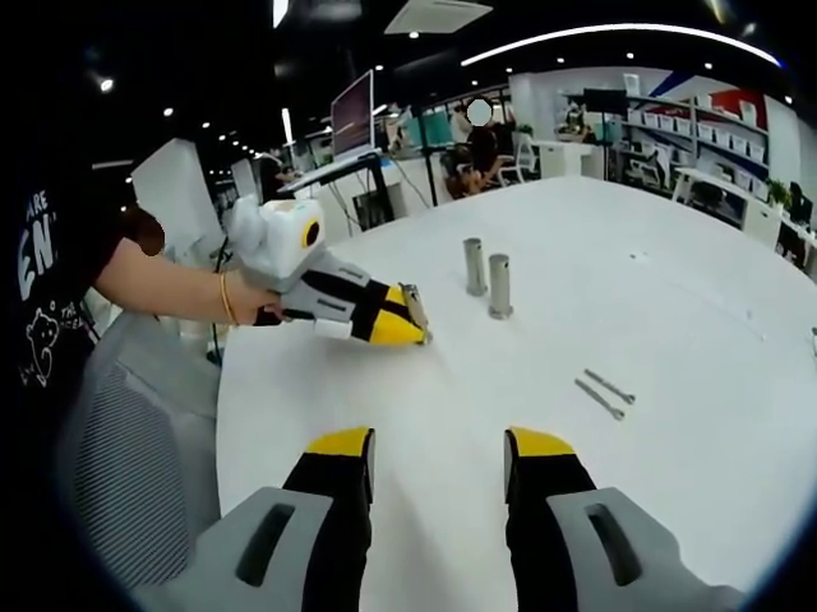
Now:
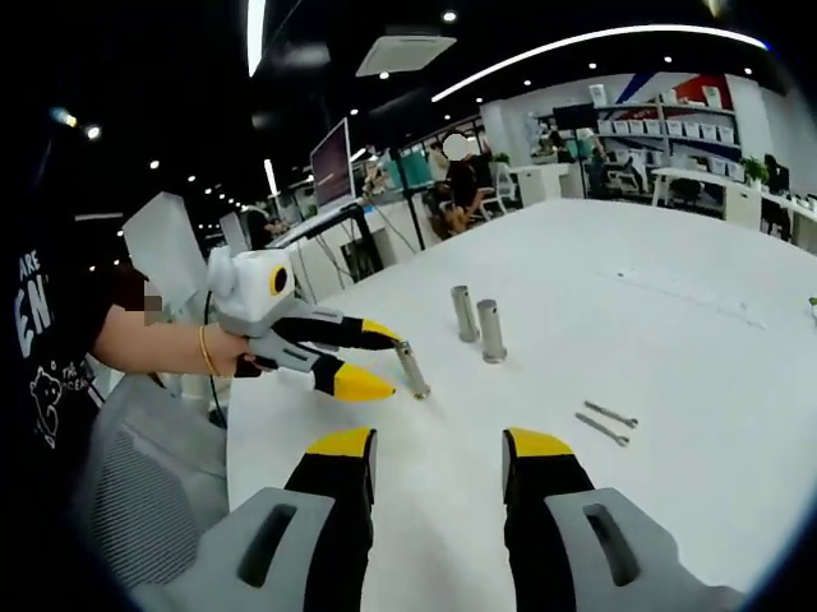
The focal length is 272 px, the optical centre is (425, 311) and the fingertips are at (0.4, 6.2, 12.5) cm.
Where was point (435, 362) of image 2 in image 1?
[441, 310]
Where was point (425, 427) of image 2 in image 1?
[425, 376]
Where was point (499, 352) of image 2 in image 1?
[505, 308]
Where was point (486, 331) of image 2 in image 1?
[495, 285]
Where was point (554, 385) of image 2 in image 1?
[556, 349]
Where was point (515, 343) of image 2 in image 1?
[520, 303]
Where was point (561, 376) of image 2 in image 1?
[563, 342]
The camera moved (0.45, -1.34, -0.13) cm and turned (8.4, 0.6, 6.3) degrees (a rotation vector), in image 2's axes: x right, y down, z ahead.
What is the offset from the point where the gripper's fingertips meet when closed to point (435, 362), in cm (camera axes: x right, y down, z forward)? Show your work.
In image 1: (441, 310)
Lens distortion: too large to triangulate
Depth by eye ≈ 29.5 cm
Right of the camera ≈ 1.1 cm
Down from the camera ≈ 5.7 cm
From the fingertips = (right, down, depth) − fingertips = (1.1, 5.7, 29.5) − (0.4, 6.2, 12.5) = (0.7, -0.5, 17.0) cm
Between the fingers? no
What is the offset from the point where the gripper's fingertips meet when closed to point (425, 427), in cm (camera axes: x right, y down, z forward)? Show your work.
In image 1: (425, 376)
Lens distortion: small
With the camera's turn undone = (425, 376) rotated by (-8.4, -0.6, -6.3) degrees = (432, 420)
Parallax in x = 432 − 425 = 7 px, too small to triangulate
Depth by eye ≈ 22.1 cm
Right of the camera ≈ 0.0 cm
Down from the camera ≈ 10.1 cm
From the fingertips = (right, down, depth) − fingertips = (0.0, 10.1, 22.1) − (0.4, 6.2, 12.5) = (-0.4, 3.9, 9.6) cm
Between the fingers? no
